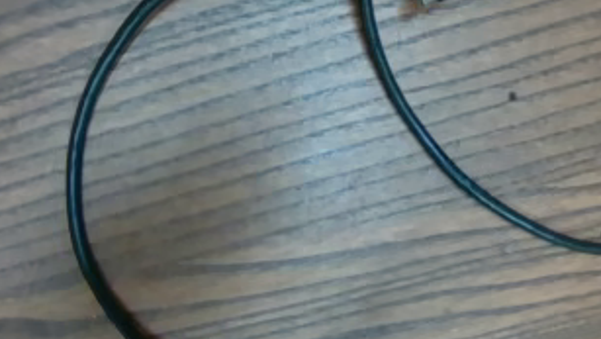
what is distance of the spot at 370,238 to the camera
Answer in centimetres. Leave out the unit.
23.6

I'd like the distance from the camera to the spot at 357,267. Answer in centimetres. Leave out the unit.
23.6

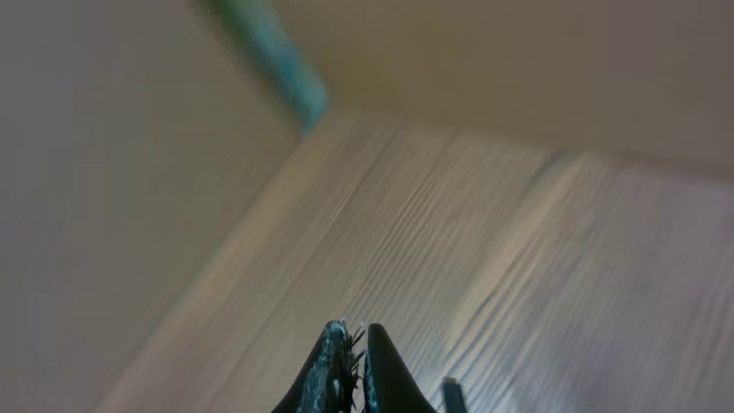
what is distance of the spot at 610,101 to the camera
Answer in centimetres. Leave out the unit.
30.8

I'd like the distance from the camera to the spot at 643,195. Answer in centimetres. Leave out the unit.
34.2

